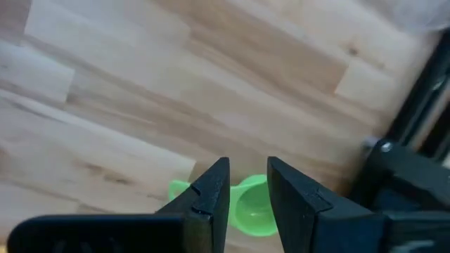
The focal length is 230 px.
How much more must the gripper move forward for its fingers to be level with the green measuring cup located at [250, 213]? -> The green measuring cup located at [250, 213]: 0.106 m.
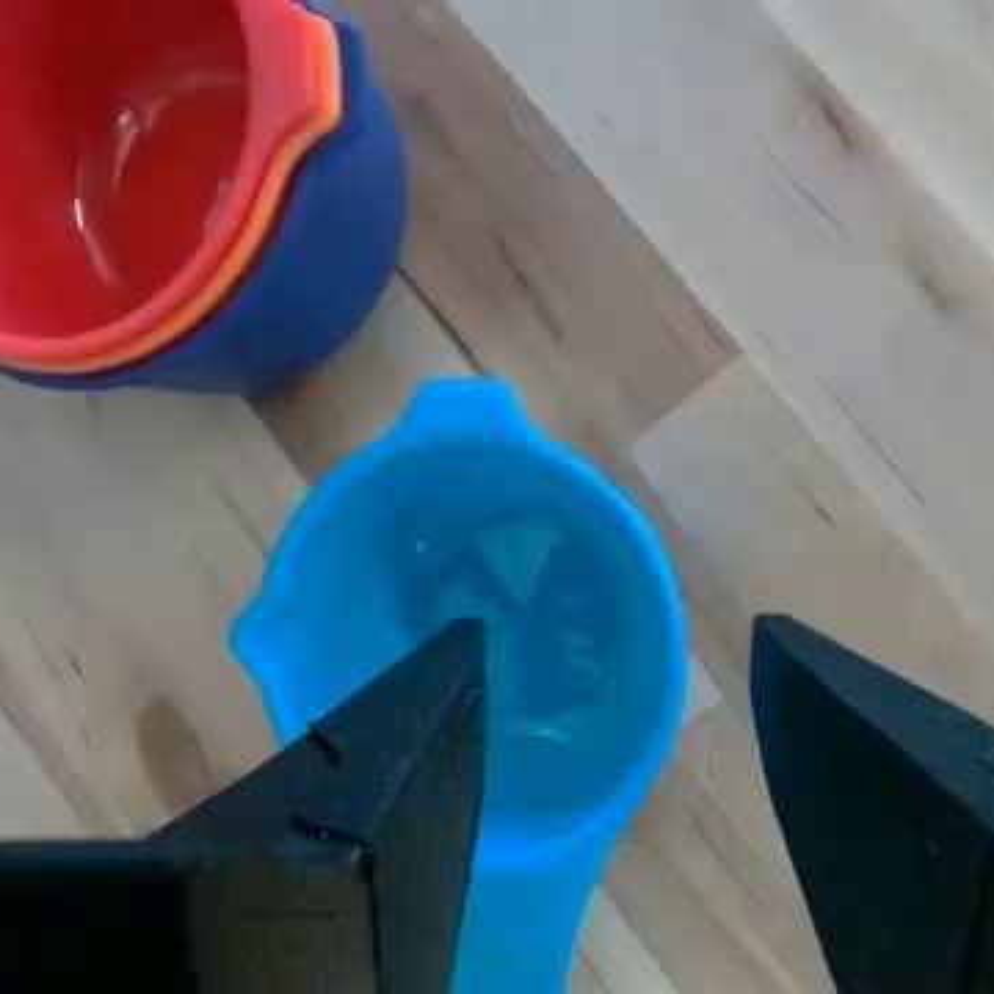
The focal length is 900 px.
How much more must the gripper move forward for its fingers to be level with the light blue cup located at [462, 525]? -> The light blue cup located at [462, 525]: 0.056 m.
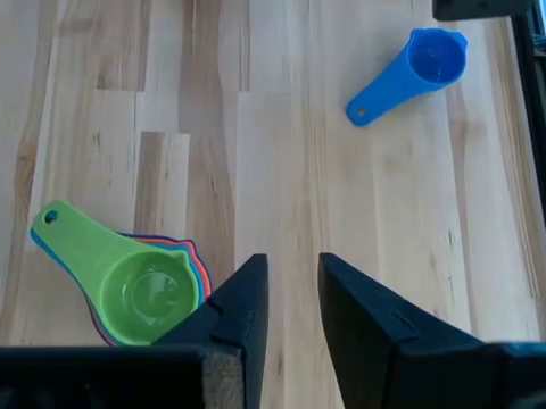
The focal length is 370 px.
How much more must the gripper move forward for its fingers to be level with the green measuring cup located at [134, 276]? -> The green measuring cup located at [134, 276]: 0.130 m.
